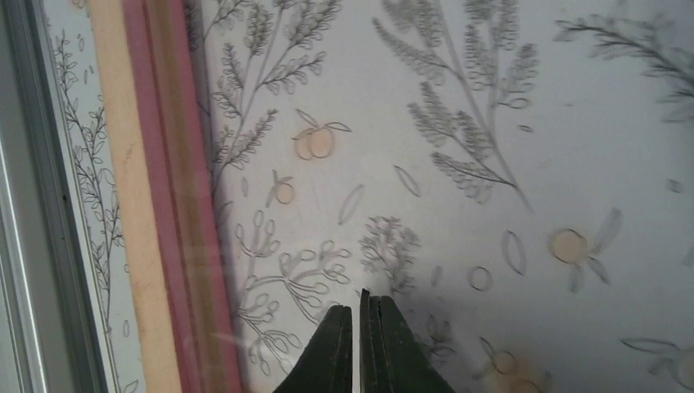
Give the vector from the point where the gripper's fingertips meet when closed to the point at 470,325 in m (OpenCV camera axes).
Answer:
(0.031, 0.001, 0.001)

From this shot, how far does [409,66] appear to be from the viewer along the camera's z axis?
0.329 ft

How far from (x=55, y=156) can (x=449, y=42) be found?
17.5cm

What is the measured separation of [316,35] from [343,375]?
0.10 meters

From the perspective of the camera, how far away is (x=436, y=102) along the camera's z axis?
0.10m

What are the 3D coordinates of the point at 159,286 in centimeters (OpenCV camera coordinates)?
(-5.7, 2.6, 10.6)

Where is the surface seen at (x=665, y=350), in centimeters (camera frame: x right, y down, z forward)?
(7.4, 3.5, 8.1)

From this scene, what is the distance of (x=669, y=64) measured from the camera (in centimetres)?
8.0

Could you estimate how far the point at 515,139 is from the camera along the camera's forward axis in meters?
0.09

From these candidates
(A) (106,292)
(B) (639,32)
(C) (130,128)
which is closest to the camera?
(B) (639,32)

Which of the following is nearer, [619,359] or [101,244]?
[619,359]

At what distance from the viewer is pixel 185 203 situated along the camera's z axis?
114 mm

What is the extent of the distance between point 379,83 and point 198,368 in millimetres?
105

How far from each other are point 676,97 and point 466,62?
0.05 m

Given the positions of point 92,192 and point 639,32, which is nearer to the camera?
point 639,32

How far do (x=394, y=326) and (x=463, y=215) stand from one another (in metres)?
0.04

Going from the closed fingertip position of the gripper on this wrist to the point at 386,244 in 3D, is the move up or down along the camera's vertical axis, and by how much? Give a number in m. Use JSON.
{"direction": "up", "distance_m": 0.021}

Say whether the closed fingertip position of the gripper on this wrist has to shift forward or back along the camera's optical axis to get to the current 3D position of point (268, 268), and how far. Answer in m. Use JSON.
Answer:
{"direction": "forward", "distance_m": 0.023}

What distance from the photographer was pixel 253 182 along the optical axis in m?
0.12

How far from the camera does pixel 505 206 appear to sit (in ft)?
0.30

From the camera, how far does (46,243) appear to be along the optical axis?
6.42 inches

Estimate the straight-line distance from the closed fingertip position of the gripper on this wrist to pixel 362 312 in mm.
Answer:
7

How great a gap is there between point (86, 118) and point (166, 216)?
79mm

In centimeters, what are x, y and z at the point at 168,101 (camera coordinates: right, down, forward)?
(-5.9, -3.2, 11.3)

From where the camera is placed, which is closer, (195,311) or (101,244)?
(195,311)

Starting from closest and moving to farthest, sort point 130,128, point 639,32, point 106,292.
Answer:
point 639,32
point 130,128
point 106,292

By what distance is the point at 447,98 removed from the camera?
3.81 inches
